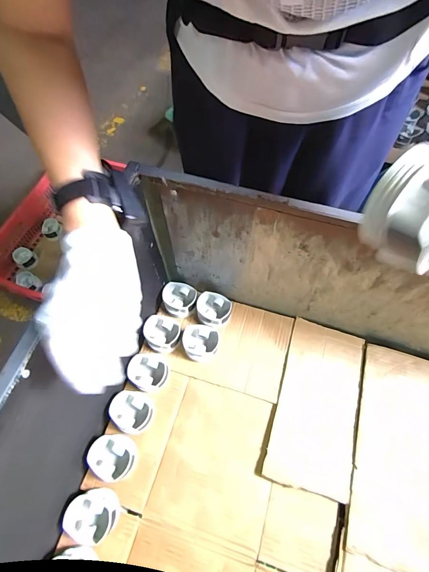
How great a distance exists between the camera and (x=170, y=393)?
0.64 metres

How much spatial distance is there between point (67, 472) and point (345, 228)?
1.911ft

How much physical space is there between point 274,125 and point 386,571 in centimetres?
71.8

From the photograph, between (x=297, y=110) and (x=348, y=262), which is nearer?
(x=297, y=110)

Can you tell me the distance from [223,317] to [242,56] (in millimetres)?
462

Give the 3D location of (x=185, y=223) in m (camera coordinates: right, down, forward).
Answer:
(-0.049, -0.107, 0.530)

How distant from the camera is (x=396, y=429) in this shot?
60.7 cm

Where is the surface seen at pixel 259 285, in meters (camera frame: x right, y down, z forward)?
(0.095, 0.000, 0.645)

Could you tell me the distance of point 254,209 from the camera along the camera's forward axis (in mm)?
452

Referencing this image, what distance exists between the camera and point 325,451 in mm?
590

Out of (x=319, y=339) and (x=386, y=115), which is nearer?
(x=386, y=115)

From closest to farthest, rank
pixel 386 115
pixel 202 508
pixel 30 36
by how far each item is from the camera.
pixel 30 36 < pixel 386 115 < pixel 202 508

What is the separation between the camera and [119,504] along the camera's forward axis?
54.5 cm

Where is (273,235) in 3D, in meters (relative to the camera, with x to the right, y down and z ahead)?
(0.094, -0.080, 0.491)

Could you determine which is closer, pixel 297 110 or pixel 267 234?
pixel 297 110

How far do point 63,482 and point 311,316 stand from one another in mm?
562

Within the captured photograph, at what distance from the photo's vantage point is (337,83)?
1.099 feet

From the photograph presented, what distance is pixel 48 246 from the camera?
118.3 centimetres

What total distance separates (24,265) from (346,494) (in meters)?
1.18

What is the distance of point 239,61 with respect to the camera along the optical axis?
341mm

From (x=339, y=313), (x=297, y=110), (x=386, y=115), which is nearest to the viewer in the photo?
(x=297, y=110)

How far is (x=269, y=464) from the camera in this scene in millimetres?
576

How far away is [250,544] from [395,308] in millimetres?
484
